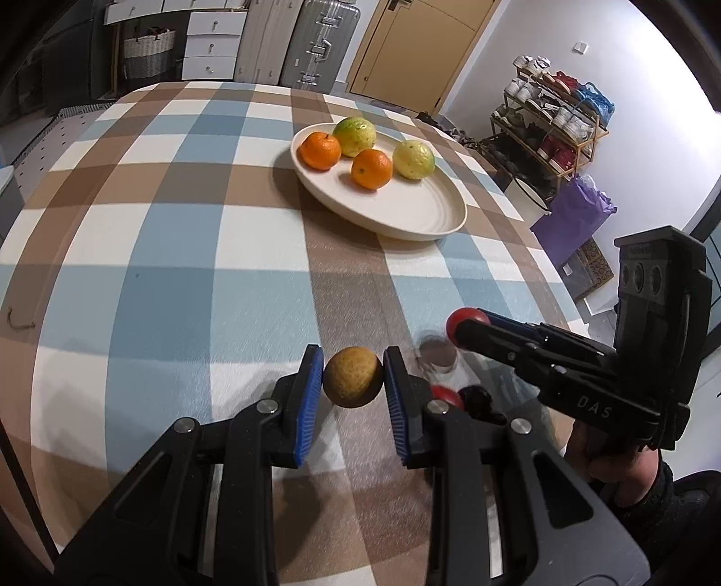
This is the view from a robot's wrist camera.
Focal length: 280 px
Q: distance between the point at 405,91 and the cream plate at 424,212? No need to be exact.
2658 mm.
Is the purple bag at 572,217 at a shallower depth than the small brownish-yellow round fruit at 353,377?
No.
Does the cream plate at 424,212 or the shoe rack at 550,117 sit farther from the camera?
The shoe rack.
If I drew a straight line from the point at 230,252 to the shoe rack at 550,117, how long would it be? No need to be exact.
1861 mm.
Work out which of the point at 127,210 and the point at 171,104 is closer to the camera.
The point at 127,210.
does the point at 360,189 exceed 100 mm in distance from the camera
Yes.
